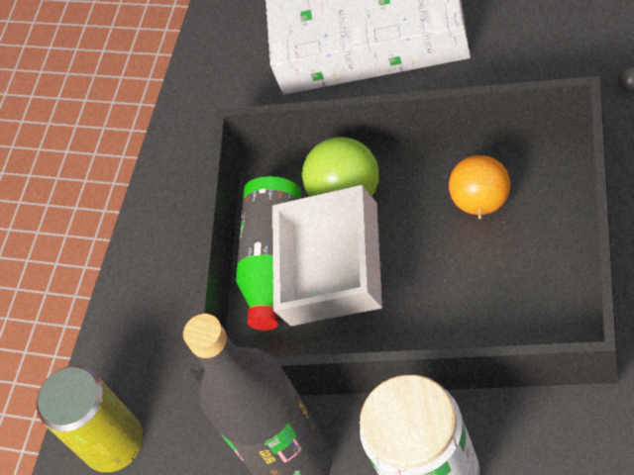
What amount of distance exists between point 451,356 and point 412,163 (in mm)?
273

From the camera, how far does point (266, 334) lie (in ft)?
4.608

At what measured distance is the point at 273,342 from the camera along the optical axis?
4.588 ft

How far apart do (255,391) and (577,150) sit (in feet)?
1.578

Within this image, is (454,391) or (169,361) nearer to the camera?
(454,391)

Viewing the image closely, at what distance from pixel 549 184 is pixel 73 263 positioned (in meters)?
1.237

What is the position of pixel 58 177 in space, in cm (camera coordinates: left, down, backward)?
(47.7, -11.1, -255.1)

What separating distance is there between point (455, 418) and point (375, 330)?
0.228 m

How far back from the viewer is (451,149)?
146.2 centimetres

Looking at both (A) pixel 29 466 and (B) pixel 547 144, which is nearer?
(B) pixel 547 144

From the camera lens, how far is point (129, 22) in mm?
2697

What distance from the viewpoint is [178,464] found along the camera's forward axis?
1360 millimetres

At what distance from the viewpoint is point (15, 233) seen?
2.512m

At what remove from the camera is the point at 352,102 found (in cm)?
143.2

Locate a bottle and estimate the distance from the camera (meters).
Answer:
(256,405), 1.146 meters

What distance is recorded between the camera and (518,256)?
1.383m

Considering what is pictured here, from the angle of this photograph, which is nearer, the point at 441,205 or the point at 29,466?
the point at 441,205

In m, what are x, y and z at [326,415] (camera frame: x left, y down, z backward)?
(-0.009, 0.174, -1.350)
